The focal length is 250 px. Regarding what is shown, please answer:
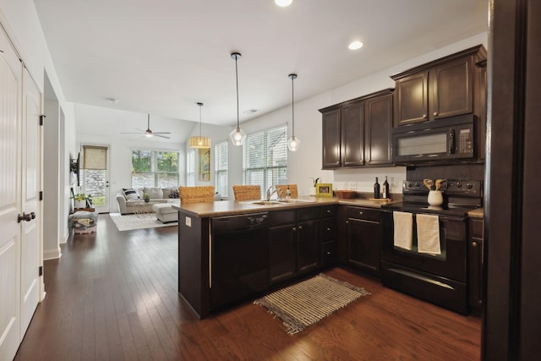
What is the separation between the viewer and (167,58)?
324 centimetres

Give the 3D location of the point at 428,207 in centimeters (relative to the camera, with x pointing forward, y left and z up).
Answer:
(271, -170, -29)

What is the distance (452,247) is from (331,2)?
8.25ft

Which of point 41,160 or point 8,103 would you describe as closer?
point 8,103

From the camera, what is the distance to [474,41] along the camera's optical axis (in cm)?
280

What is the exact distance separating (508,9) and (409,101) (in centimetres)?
300

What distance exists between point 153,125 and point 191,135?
1.58m

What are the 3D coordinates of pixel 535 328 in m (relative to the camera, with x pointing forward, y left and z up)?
(0.31, -0.33, -0.18)

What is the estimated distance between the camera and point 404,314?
2324 mm

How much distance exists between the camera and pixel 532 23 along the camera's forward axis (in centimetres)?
31

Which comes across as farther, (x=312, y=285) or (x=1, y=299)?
(x=312, y=285)

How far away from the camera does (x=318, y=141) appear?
458cm

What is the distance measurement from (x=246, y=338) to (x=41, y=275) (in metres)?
2.20

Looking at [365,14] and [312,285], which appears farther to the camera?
[312,285]

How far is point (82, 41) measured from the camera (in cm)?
285

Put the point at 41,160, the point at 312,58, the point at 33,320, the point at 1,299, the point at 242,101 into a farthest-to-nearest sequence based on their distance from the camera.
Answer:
the point at 242,101, the point at 312,58, the point at 41,160, the point at 33,320, the point at 1,299

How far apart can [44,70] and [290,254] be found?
3.48 meters

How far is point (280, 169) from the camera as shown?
5465mm

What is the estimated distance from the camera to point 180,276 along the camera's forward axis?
264 cm

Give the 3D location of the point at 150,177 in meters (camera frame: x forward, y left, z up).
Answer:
(10.27, 4.91, 0.10)

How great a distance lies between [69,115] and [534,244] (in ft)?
23.7

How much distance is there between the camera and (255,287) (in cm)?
255

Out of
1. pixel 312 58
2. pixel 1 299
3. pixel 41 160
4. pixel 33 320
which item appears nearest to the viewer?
pixel 1 299
